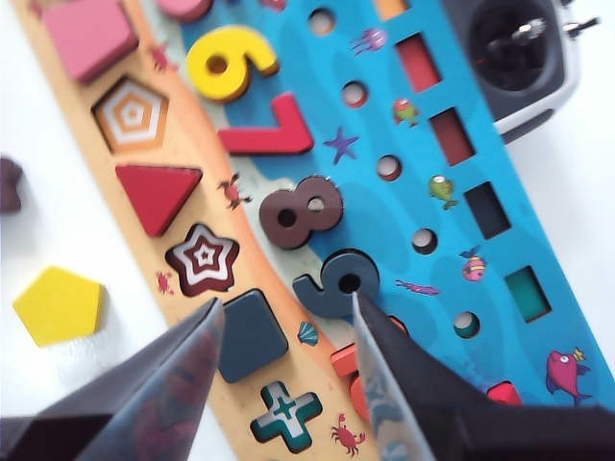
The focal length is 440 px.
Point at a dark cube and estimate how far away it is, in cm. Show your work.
Location: (253, 334)
Edge pixels: (226, 302), (259, 368)
Size in the image = √((259 − 226)² + (368 − 302)²) = 74 px
Real size ≈ 3.6 cm
Distance = focal length × real size / size in the image = 440 × 3.6 / 74 = 21.4 cm
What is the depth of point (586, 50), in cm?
30.5
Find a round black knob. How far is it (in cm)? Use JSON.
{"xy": [515, 49], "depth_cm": 24.6}
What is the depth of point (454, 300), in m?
0.223
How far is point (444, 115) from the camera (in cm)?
22.3
